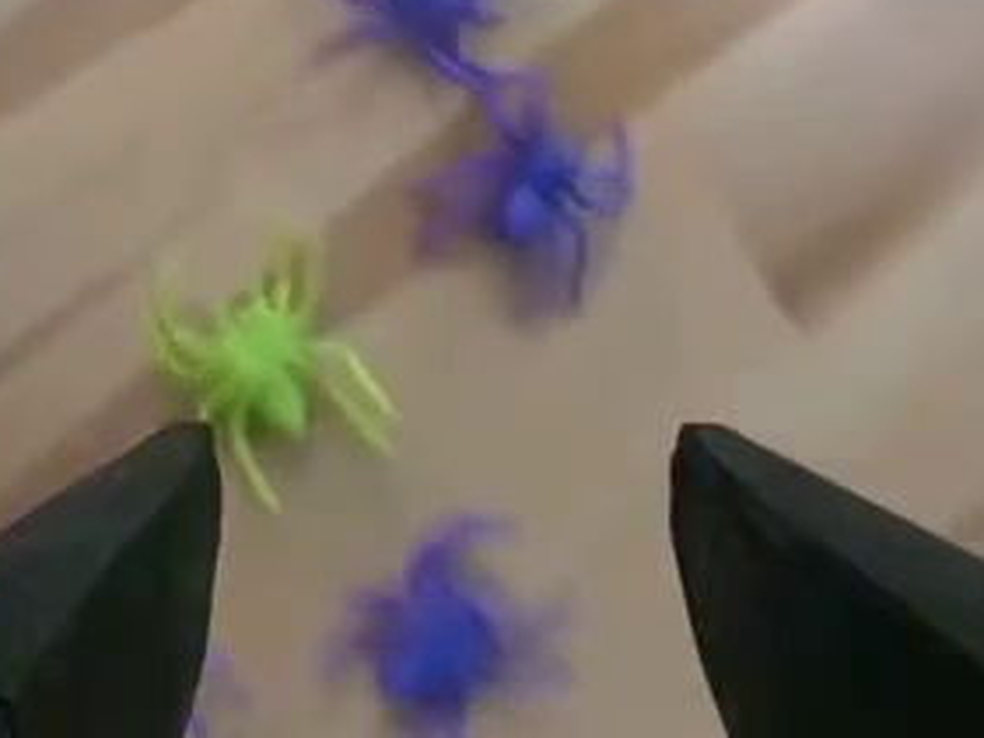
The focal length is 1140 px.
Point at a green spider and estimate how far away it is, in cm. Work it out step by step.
Position in the image: (260, 362)
Edge pixels: (197, 410), (332, 343)
Span in the image = √((332 − 197)² + (410 − 343)²) = 151 px
Physical span ≈ 1.9 cm
Depth = focal length × physical span ÷ span in the image = 1140 × 1.9 ÷ 151 = 14.3 cm
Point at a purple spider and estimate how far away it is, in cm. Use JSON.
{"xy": [435, 638], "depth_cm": 14.6}
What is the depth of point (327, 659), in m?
0.140
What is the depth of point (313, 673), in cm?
13.9
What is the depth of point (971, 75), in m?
0.188
